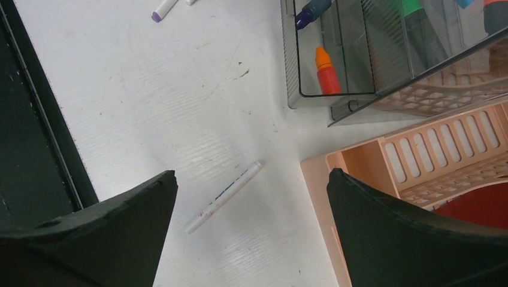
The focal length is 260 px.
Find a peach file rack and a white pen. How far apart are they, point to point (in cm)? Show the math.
Peach file rack: pixel (440, 158), depth ≈ 37.1 cm
White pen: pixel (237, 185), depth ≈ 32.8 cm
Offset across the image ≈ 29.2 cm
Depth offset = 37.1 - 32.8 = 4.3 cm
Total distance = √(offset across the image² + depth offset²) = √(29.2² + 4.3²) = 29.5 cm
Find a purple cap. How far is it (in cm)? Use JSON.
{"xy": [156, 17], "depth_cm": 34.8}
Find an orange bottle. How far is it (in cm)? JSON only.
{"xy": [327, 73], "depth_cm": 28.7}
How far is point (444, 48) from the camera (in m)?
0.25
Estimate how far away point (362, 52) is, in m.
0.30
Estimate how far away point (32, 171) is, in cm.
30.6
